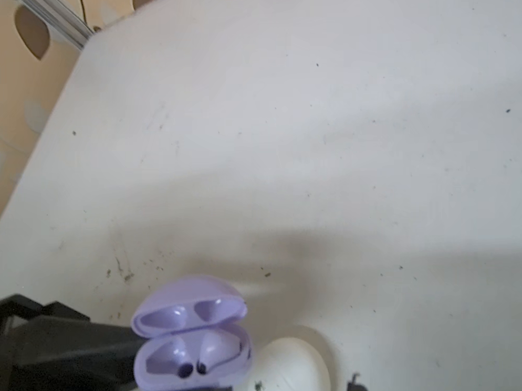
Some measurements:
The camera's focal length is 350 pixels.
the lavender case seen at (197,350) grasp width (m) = 0.044
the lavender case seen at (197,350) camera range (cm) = 16.1
